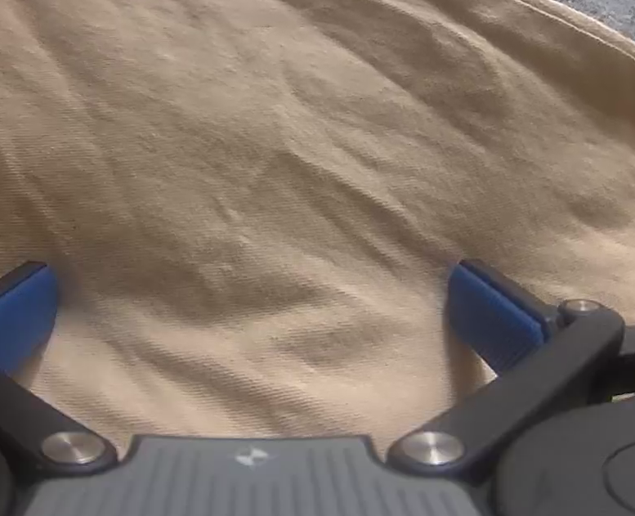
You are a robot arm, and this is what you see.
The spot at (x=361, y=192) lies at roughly 6.6 in from the camera.
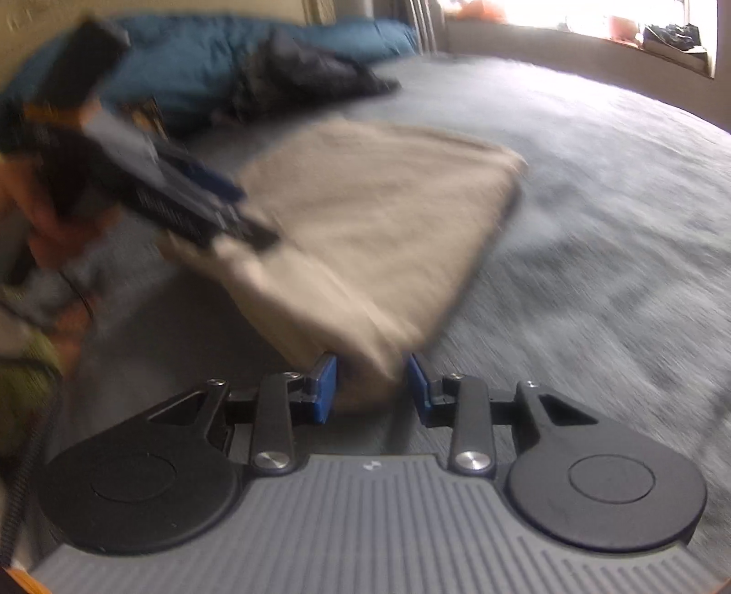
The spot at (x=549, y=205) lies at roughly 10.4 in from the camera.
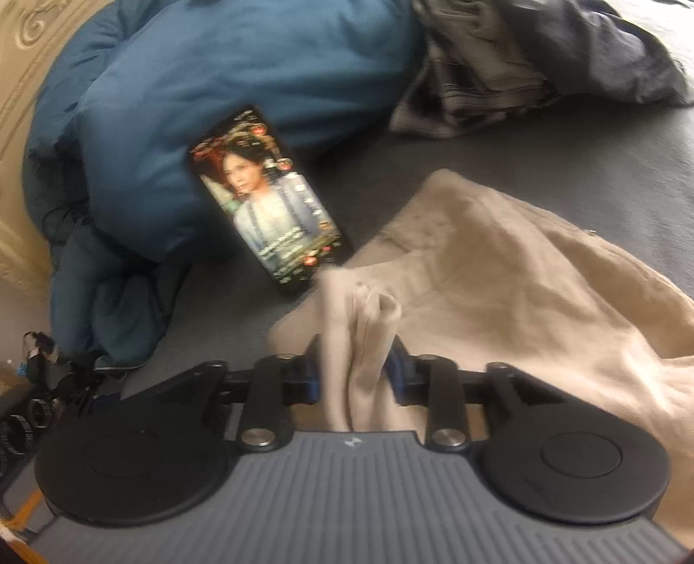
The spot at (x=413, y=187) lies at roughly 10.5 in from the camera.
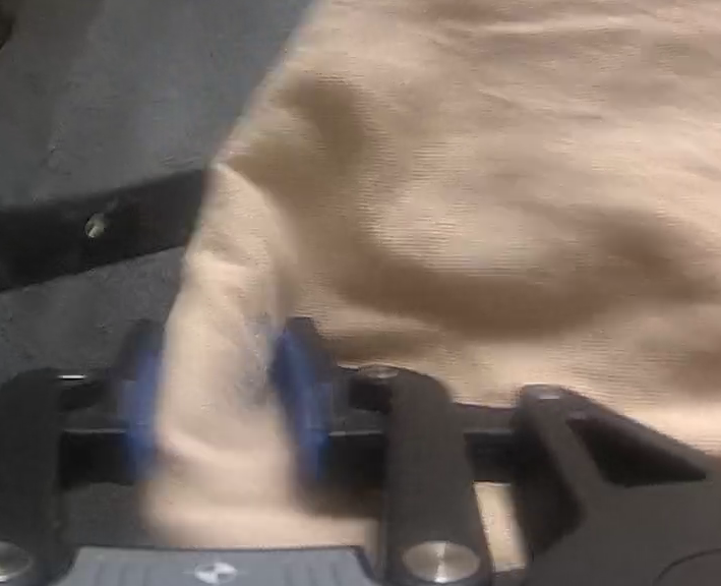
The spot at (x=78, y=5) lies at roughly 13.6 in from the camera.
